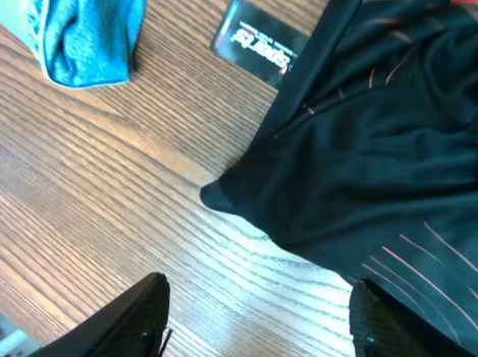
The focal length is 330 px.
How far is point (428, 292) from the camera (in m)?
0.171
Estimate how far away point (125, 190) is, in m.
0.226
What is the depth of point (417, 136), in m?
0.156
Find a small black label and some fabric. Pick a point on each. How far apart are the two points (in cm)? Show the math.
Small black label: at (257, 42), depth: about 16.9 cm
Fabric: at (407, 177), depth: about 16.2 cm
Offset across the image: about 10.1 cm
Depth offset = 16.9 - 16.2 = 0.7 cm
Straight-line distance = sqrt(offset across the image^2 + depth offset^2) = sqrt(10.1^2 + 0.7^2) = 10.1 cm
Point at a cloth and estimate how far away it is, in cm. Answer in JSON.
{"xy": [75, 26], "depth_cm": 16.6}
